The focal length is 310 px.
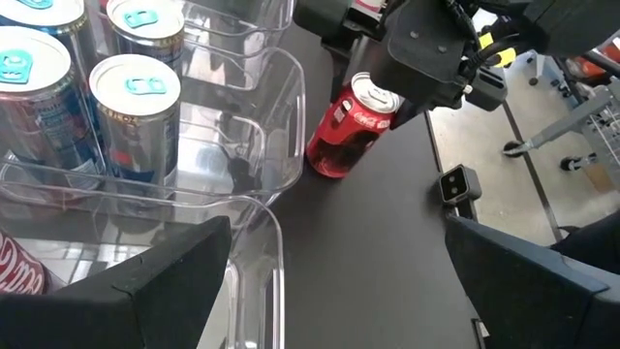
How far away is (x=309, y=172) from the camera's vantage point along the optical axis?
39.0cm

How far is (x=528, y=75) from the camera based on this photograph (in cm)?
288.2

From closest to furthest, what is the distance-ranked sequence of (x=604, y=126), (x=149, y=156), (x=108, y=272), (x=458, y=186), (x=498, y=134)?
(x=108, y=272)
(x=149, y=156)
(x=458, y=186)
(x=604, y=126)
(x=498, y=134)

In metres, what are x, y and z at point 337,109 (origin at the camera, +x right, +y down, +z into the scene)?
(0.025, -0.070, 0.320)

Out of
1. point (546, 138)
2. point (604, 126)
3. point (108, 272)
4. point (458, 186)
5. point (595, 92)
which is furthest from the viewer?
point (595, 92)

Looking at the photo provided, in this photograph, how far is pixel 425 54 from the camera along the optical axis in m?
0.191

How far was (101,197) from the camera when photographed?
256mm

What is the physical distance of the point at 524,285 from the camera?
73 millimetres

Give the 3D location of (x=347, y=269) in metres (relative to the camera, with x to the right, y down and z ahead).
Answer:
(0.038, 0.100, 0.344)

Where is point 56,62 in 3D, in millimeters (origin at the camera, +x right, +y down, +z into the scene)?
(-153, -69, 185)

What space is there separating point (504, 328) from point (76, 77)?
0.250 meters

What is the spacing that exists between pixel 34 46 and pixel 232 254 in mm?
211

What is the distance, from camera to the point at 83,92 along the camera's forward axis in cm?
21.3

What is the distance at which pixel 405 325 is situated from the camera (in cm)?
33.6

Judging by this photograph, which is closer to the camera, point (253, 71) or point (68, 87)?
point (68, 87)

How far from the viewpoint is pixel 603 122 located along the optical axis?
166.7 centimetres

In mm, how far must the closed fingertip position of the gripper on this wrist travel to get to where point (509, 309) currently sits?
52

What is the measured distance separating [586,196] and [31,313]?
9.523 ft

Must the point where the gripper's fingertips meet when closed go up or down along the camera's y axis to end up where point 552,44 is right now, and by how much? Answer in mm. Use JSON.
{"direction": "up", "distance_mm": 94}

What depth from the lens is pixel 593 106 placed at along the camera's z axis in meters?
1.668

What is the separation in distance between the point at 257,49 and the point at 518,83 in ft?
9.814

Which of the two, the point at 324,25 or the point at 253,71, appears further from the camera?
the point at 253,71

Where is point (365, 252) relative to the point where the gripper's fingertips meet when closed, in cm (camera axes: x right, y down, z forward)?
(5.1, 6.7, 25.3)

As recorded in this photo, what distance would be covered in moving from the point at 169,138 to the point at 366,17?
0.175m

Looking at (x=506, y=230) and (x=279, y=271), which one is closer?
(x=279, y=271)

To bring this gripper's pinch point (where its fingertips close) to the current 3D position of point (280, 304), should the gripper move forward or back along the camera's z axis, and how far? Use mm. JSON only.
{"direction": "forward", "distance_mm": 82}

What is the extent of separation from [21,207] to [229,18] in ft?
1.196
